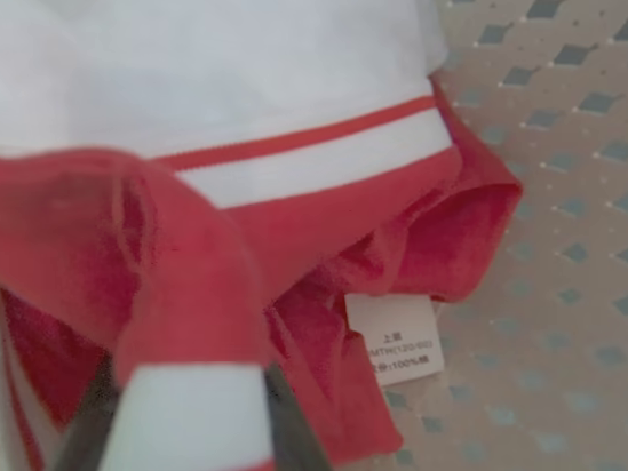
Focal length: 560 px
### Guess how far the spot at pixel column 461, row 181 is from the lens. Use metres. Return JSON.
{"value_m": 0.159}

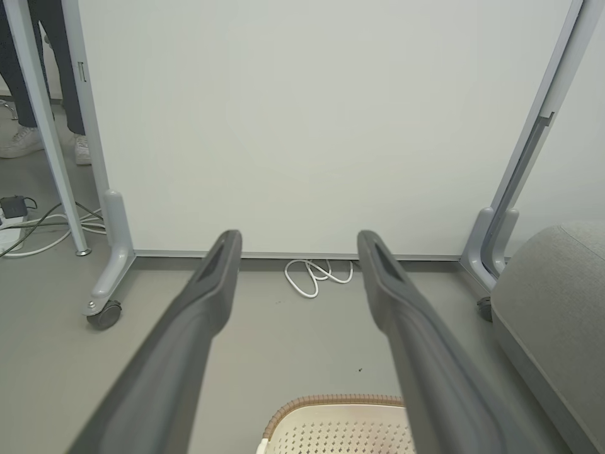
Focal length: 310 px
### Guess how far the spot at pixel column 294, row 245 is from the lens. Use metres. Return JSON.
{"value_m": 0.814}

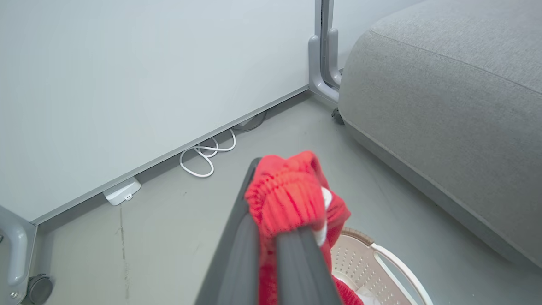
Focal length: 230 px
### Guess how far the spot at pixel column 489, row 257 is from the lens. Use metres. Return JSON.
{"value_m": 0.425}

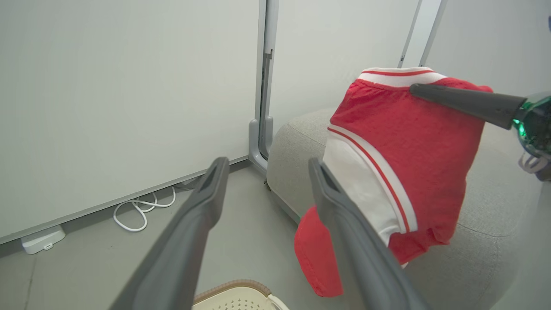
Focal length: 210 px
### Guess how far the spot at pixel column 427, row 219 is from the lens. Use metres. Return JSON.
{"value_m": 0.194}

